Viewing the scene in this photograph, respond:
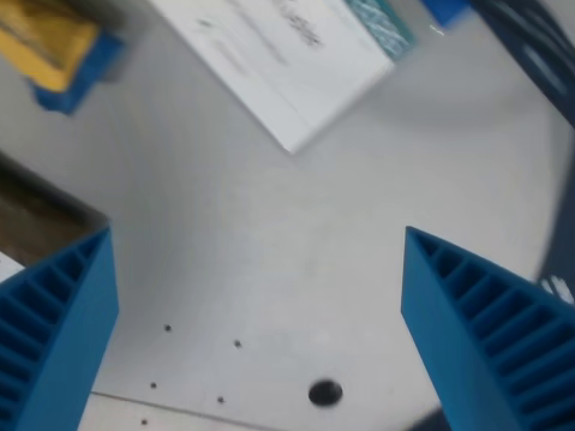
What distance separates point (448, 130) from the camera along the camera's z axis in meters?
0.323

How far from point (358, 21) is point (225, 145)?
0.254ft

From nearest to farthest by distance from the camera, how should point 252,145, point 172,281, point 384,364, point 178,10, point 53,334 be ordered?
point 53,334 → point 178,10 → point 252,145 → point 172,281 → point 384,364

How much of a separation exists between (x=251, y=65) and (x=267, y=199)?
62mm

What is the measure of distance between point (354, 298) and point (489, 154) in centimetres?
9.2

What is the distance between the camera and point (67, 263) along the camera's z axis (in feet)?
0.437

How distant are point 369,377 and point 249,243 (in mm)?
99

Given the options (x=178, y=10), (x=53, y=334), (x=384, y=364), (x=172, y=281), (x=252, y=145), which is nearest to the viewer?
(x=53, y=334)

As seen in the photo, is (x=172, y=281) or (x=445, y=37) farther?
(x=172, y=281)

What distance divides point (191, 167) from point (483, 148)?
13.0 cm

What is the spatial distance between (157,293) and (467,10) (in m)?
0.189

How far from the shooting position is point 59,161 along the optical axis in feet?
1.059

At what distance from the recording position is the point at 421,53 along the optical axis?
30.9 cm

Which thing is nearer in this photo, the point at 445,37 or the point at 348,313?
the point at 445,37

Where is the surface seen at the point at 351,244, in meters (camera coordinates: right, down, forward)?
(0.030, 0.014, 0.344)

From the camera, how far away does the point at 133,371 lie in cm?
36.9

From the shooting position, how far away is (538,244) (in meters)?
0.347

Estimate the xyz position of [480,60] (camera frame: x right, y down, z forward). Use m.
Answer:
(0.081, -0.065, 0.311)

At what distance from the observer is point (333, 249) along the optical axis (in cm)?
34.4

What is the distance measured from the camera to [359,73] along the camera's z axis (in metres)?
0.311

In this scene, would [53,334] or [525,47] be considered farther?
[525,47]

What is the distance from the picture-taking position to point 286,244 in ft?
1.124

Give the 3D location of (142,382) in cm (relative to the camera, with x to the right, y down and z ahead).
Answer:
(-7.5, 8.6, 37.2)
